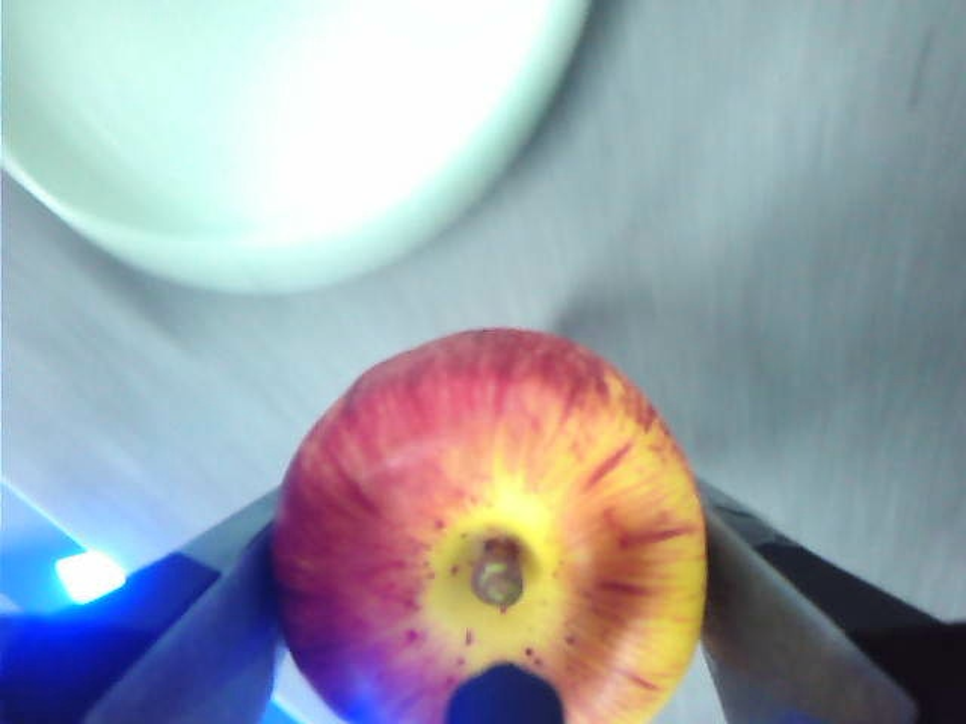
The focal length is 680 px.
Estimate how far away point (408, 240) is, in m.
0.21
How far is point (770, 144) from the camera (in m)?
0.19
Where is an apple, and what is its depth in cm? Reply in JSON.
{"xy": [491, 506], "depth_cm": 9.4}
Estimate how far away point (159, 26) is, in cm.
21.2
